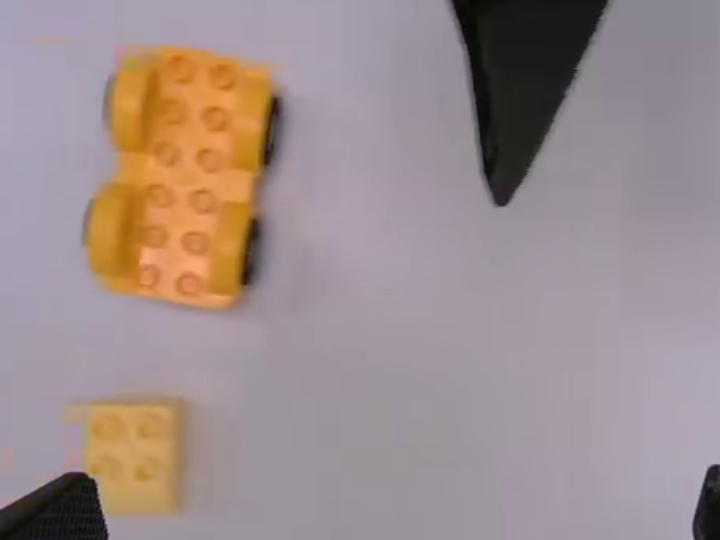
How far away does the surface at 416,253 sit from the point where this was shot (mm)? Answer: Close to 260 mm.
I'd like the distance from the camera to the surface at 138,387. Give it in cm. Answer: 25.4 cm.
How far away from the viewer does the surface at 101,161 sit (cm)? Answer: Its depth is about 25.2 cm.
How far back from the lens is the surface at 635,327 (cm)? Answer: Maybe 26.6 cm.
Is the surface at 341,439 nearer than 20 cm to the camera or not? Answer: Nope
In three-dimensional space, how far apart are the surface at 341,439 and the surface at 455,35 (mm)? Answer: Best guess: 176 mm.
